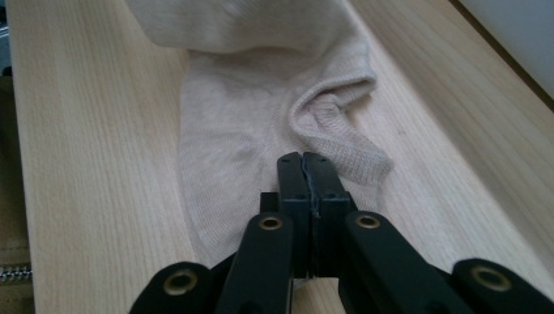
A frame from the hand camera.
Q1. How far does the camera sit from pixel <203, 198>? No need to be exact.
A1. 11 centimeters

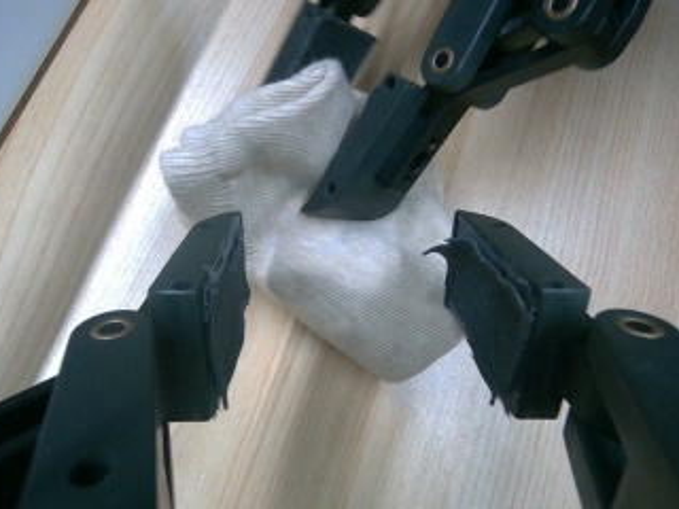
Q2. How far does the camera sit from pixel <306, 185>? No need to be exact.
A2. 12 centimeters

